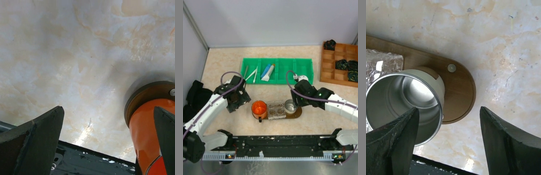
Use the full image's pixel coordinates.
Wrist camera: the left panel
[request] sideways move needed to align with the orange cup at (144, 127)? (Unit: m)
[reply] About 0.047 m to the right.
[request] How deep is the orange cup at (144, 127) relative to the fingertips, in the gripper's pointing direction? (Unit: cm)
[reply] 0.6 cm ahead.
